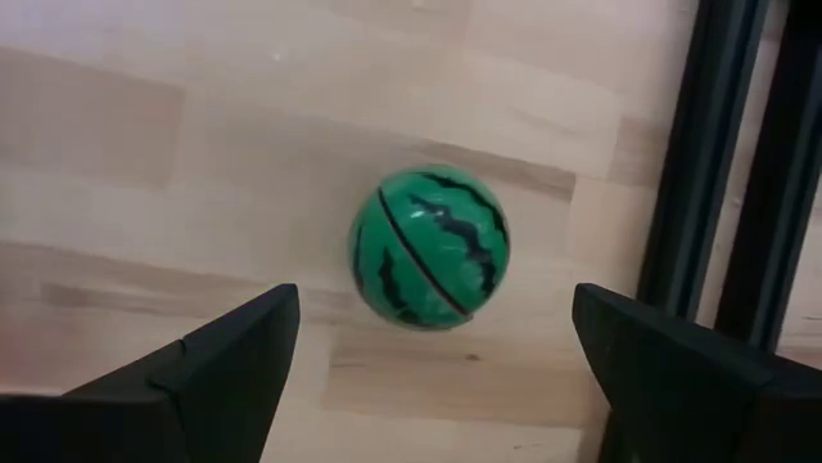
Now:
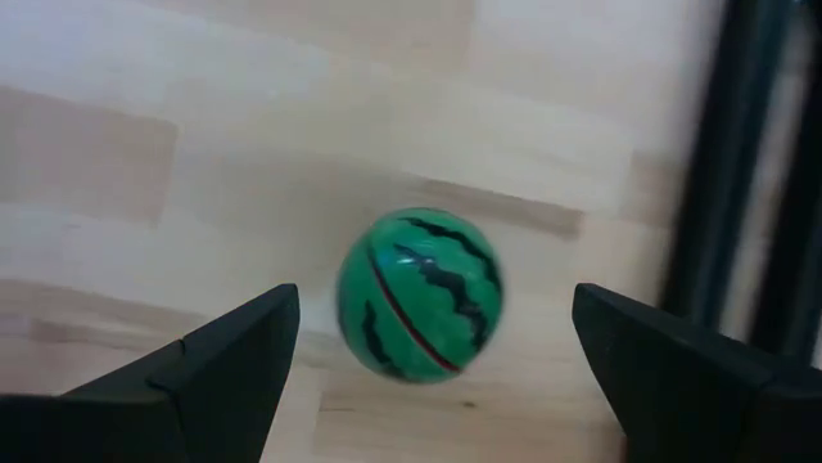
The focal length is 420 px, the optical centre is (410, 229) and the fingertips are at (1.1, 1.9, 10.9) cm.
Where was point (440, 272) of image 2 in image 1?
[453, 221]
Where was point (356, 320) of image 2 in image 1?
[373, 267]
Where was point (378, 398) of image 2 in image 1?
[387, 353]
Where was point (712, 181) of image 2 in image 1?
[694, 143]
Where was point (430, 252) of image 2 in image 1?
[443, 203]
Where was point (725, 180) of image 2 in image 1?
[706, 142]
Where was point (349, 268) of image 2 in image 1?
[365, 218]
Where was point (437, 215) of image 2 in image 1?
[445, 169]
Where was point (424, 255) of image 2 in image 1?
[437, 205]
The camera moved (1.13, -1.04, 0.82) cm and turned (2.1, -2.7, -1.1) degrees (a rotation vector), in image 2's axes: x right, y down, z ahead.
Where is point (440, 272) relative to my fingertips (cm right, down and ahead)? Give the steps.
Same point in image 1: (453, 221)
Lens distortion: small
Without the rotation = (453, 221) rotated by (-2.1, 2.7, 1.1) degrees = (473, 237)
Disparity in y = 237 - 272 = -35 px
Pixels from centre = 237 - 229 = 8 px
Depth = (focal length * move down - pixels from centre * move ahead) / disparity = (420 * (-1.04) - 8 * 0.82) / (-35) = (-436.8 - 6.56) / (-35) = -443.36 / (-35) = 12.7 cm
Right of the camera = (x - centre x) * depth / focal length = (440 - 410) * 12.7 / 420 = 0.9 cm
Down from the camera = (y - centre y) * depth / focal length = (272 - 229) * 12.7 / 420 = 1.3 cm
From the fingertips = (right, down, depth) - fingertips = (0.9, 1.3, 12.7) - (1.1, 1.9, 10.9) = (-0.2, -0.6, 1.8) cm
Between the fingers? no
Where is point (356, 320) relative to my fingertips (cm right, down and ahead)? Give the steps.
Same point in image 1: (373, 267)
Lens distortion: small
Without the rotation = (373, 267) rotated by (-2.1, 2.7, 1.1) degrees = (392, 282)
Disparity in y = 282 - 320 = -38 px
Pixels from centre = 282 - 229 = 53 px
Depth = (focal length * move down - pixels from centre * move ahead) / disparity = (420 * (-1.04) - 53 * 0.82) / (-38) = (-436.8 - 43.46) / (-38) = -480.26 / (-38) = 12.6 cm
Right of the camera = (x - centre x) * depth / focal length = (356 - 410) * 12.6 / 420 = -1.6 cm
Down from the camera = (y - centre y) * depth / focal length = (320 - 229) * 12.6 / 420 = 2.7 cm
From the fingertips = (right, down, depth) - fingertips = (-1.6, 2.7, 12.6) - (1.1, 1.9, 10.9) = (-2.7, 0.8, 1.7) cm
Between the fingers? maybe
